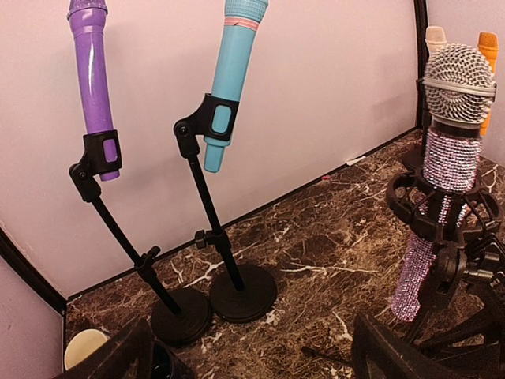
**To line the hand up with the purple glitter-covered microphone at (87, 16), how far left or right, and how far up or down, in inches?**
7.0 in left and 6.8 in up

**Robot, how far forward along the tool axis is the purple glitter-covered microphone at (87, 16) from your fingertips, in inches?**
8.4 in

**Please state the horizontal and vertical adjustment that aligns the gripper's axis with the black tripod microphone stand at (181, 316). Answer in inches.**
4.3 in left and 10.4 in down

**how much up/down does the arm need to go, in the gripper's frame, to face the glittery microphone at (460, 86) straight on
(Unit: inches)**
3.8 in up

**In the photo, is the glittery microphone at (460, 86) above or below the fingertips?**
above

